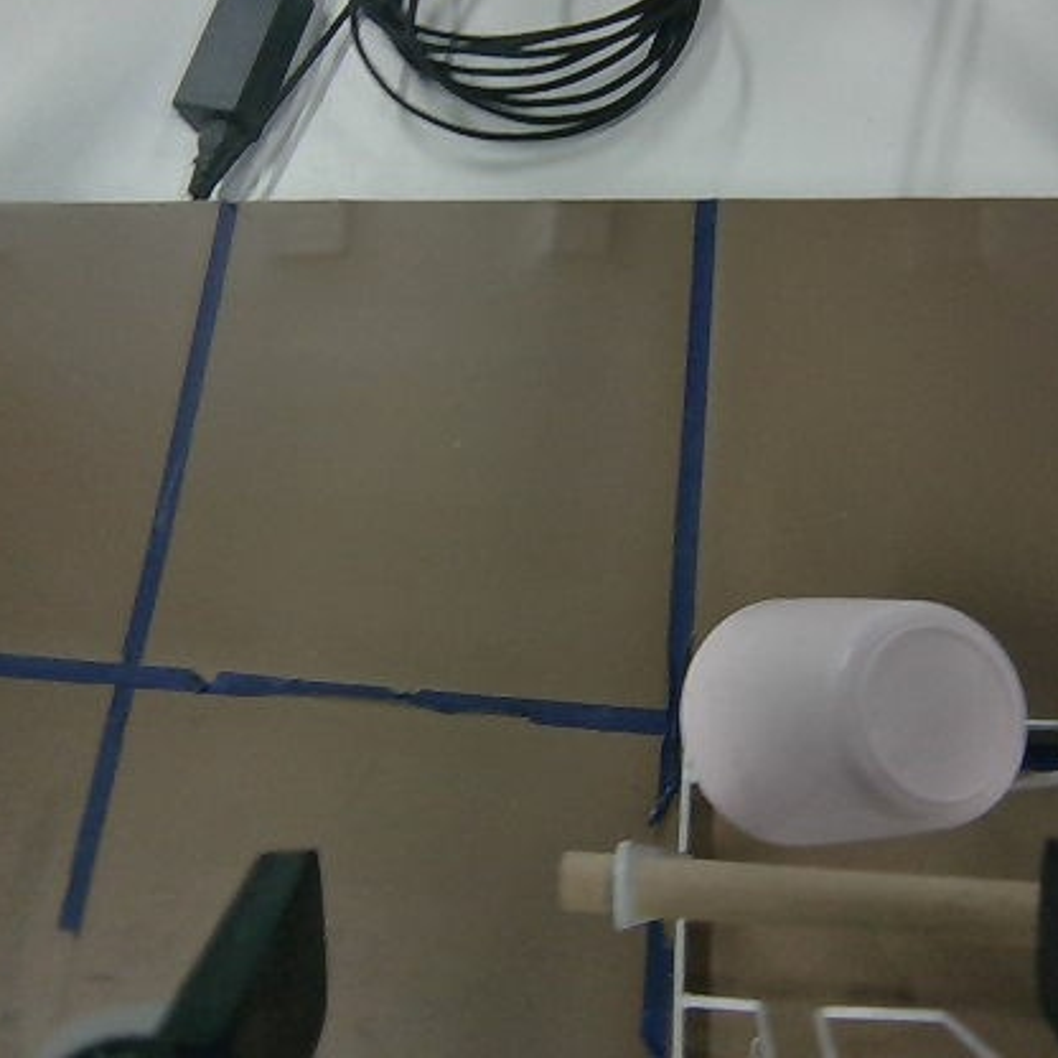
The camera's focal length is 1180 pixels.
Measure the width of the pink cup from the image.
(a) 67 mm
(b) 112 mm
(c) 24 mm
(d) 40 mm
a
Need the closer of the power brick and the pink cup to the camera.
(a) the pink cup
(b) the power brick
a
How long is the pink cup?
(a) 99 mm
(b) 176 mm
a
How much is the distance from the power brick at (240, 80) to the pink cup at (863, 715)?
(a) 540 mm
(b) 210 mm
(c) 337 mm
a
